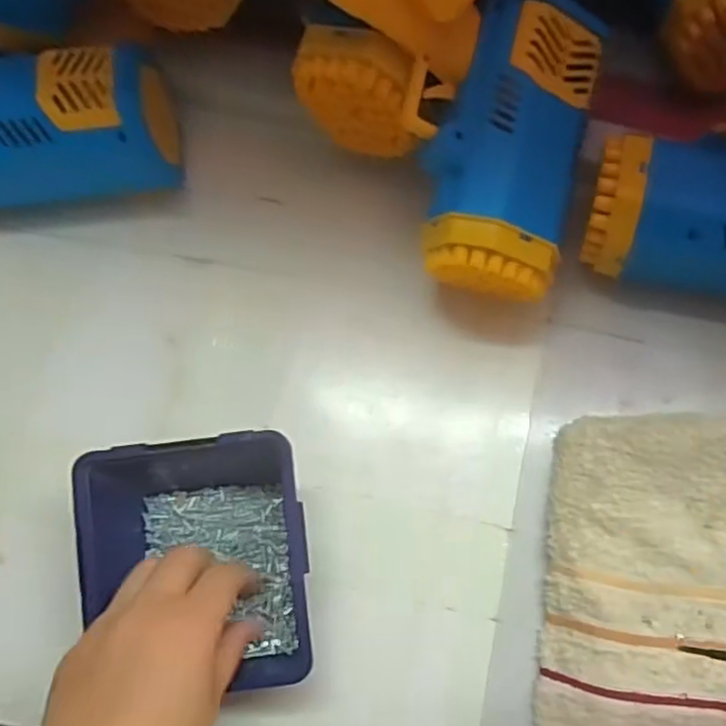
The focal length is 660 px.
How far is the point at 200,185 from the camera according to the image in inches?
18.37

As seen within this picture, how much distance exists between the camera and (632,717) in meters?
0.29

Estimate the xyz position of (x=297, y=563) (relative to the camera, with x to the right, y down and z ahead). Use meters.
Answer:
(-0.031, 0.101, 0.329)

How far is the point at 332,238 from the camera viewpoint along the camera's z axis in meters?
0.44

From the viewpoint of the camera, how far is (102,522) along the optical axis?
35.9 centimetres

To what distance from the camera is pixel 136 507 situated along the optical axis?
38.0 centimetres

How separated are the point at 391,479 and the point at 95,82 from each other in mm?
277

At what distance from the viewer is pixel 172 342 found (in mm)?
438

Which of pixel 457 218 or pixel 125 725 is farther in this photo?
pixel 457 218

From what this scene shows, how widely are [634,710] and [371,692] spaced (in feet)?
0.46

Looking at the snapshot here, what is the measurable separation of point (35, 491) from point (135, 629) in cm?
16.1

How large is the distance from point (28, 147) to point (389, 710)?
374mm

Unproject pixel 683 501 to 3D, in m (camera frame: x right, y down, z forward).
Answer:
(0.178, 0.077, 0.334)

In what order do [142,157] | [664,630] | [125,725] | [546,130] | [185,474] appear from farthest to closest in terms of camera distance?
1. [142,157]
2. [185,474]
3. [546,130]
4. [664,630]
5. [125,725]

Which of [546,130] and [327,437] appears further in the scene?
[327,437]

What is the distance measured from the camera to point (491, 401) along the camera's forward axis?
0.39m

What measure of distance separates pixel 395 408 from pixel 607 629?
174 millimetres

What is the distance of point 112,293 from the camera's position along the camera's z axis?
45.0cm

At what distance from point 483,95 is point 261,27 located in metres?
0.17

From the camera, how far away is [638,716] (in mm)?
292

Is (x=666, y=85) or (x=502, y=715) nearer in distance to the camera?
(x=502, y=715)

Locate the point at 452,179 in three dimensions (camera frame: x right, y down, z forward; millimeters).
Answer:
(50, -96, 356)

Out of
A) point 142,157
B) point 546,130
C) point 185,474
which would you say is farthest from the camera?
point 142,157
